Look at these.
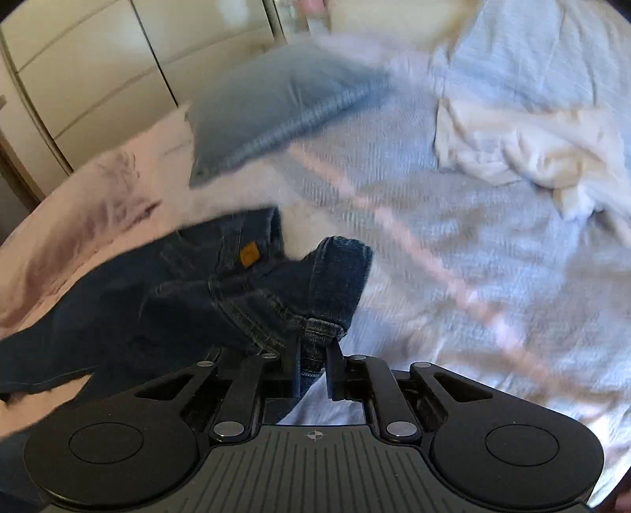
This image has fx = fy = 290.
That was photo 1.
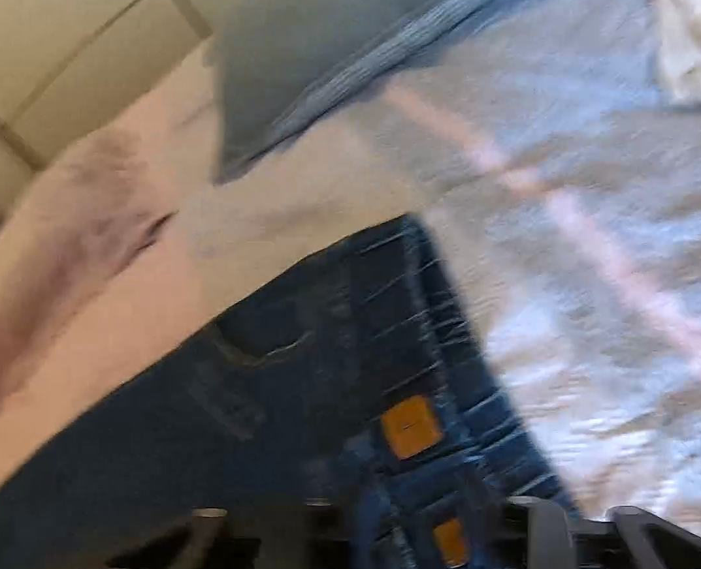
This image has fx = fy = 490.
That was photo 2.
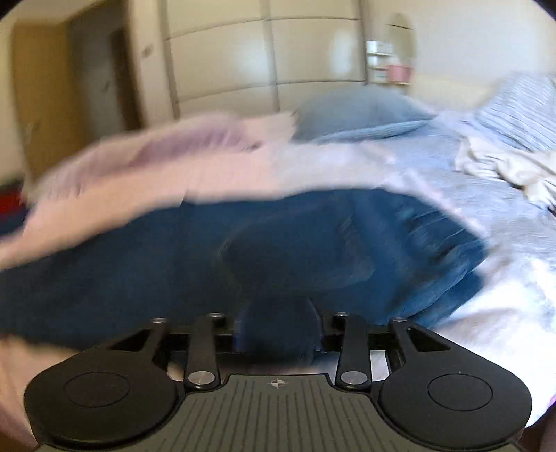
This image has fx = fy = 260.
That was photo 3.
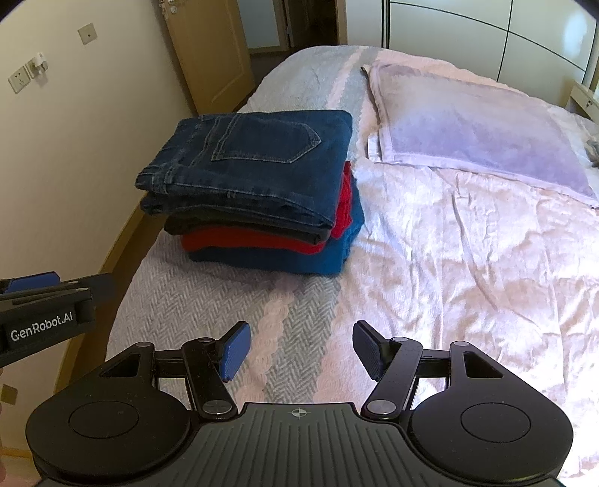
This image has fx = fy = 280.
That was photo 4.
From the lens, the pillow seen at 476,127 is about 49.6cm away.
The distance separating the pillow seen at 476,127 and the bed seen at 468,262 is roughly 33.5cm.
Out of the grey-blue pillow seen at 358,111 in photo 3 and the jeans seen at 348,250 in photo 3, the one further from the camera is the grey-blue pillow.
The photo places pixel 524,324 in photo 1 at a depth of 22.0cm.
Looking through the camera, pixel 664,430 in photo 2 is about 17.6cm away.
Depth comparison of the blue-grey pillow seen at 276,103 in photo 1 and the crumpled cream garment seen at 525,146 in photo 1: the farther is the blue-grey pillow.
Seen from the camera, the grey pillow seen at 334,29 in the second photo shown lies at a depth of 47.0cm.
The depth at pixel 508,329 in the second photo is 24.4cm.
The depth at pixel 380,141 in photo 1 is 43.0cm.
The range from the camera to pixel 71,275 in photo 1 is 47.9cm.
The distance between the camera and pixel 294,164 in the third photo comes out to 55.8cm.
